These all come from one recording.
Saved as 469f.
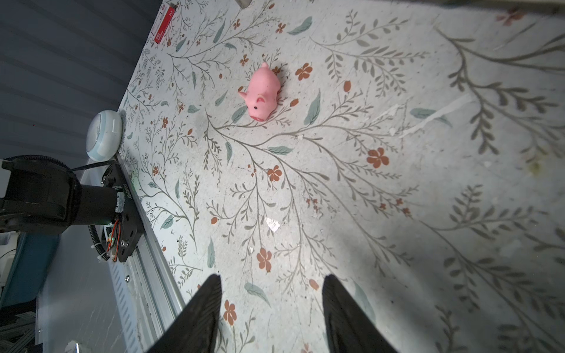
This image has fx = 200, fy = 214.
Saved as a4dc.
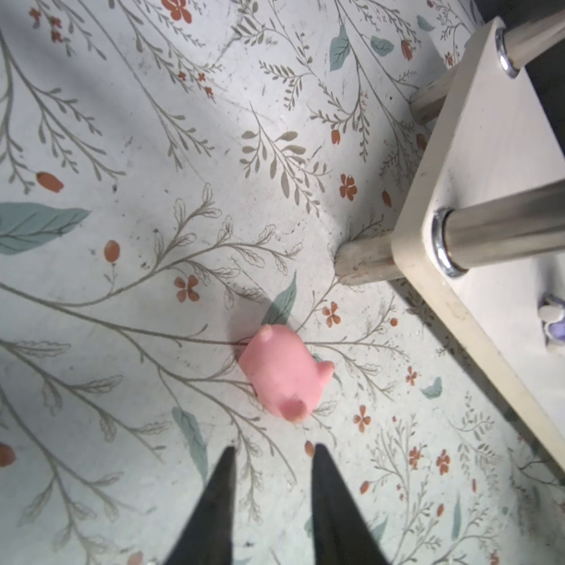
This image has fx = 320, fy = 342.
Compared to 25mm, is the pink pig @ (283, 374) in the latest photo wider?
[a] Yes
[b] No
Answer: a
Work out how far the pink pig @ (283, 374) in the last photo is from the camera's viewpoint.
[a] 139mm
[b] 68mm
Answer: a
